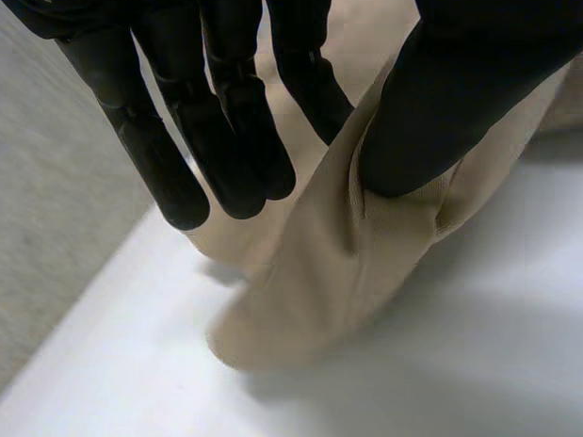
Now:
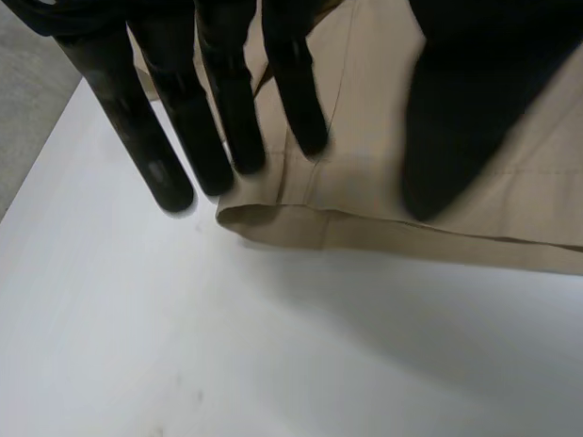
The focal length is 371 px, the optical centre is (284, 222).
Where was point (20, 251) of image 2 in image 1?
[86, 344]
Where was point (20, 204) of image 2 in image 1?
[98, 287]
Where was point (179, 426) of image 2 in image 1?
out of view
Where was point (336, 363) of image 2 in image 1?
out of view
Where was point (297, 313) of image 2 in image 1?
out of view
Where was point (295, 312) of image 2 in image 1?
out of view
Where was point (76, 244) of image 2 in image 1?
[163, 334]
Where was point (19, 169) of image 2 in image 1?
[107, 247]
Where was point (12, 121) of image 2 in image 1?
[113, 194]
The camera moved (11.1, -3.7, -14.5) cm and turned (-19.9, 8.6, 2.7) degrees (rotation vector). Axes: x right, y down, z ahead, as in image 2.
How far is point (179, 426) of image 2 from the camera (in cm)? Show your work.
In image 1: out of view, so can't triangulate
Depth by eye ≈ 29.9 cm
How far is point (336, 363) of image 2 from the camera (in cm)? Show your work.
In image 1: out of view, so can't triangulate
Depth by eye ≈ 25.9 cm
